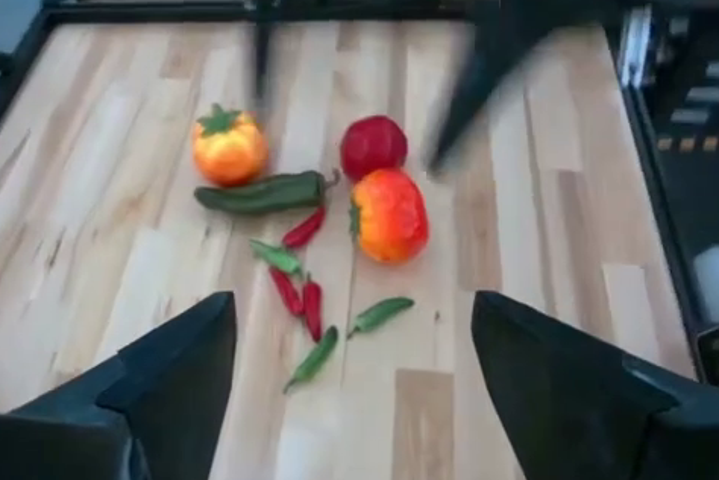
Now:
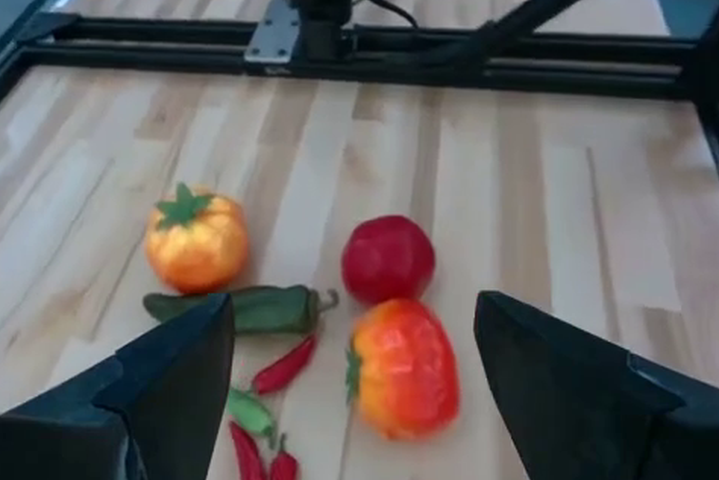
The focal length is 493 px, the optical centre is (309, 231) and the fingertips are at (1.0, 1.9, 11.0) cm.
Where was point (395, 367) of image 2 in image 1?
[384, 207]
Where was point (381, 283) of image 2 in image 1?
[370, 160]
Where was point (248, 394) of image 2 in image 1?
[280, 249]
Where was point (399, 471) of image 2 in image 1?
[391, 283]
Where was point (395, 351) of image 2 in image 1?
[383, 197]
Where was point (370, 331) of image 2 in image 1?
[365, 189]
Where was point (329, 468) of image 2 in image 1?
[343, 287]
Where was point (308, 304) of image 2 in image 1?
[318, 183]
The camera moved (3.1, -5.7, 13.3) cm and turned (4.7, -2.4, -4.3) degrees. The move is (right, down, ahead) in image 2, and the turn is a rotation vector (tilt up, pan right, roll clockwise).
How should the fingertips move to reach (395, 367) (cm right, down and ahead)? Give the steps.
In image 1: (384, 207)
Lens distortion: small
Without the rotation = (384, 207) rotated by (-4.7, 2.4, 4.3) degrees = (405, 254)
Disparity in y = 254 − 367 = -113 px
Pixels from centre = 254 − 231 = 23 px
Depth = (focal length × move down − pixels from centre × move ahead) ÷ disparity = (493 × (-5.7) − 23 × 13.3) ÷ (-113) = (-2810.1 − 305.9) ÷ (-113) = -3116 ÷ (-113) = 27.6 cm
Right of the camera = (x − centre x) × depth ÷ focal length = (395 − 309) × 27.6 ÷ 493 = 4.8 cm
Down from the camera = (y − centre y) × depth ÷ focal length = (367 − 231) × 27.6 ÷ 493 = 7.6 cm
From the fingertips = (right, down, depth) − fingertips = (4.8, 7.6, 27.6) − (1.0, 1.9, 11.0) = (3.8, 5.7, 16.6) cm
Between the fingers? no
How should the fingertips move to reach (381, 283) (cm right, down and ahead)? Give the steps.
In image 1: (370, 160)
Lens distortion: small
Without the rotation = (370, 160) rotated by (-4.7, 2.4, 4.3) degrees = (394, 206)
Disparity in y = 206 − 283 = -77 px
Pixels from centre = 206 − 231 = -25 px
Depth = (focal length × move down − pixels from centre × move ahead) ÷ disparity = (493 × (-5.7) − (-25) × 13.3) ÷ (-77) = (-2810.1 − (-332.5)) ÷ (-77) = -2477.6 ÷ (-77) = 32.2 cm
Right of the camera = (x − centre x) × depth ÷ focal length = (381 − 309) × 32.2 ÷ 493 = 4.7 cm
Down from the camera = (y − centre y) × depth ÷ focal length = (283 − 231) × 32.2 ÷ 493 = 3.4 cm
From the fingertips = (right, down, depth) − fingertips = (4.7, 3.4, 32.2) − (1.0, 1.9, 11.0) = (3.7, 1.5, 21.2) cm
Between the fingers? no
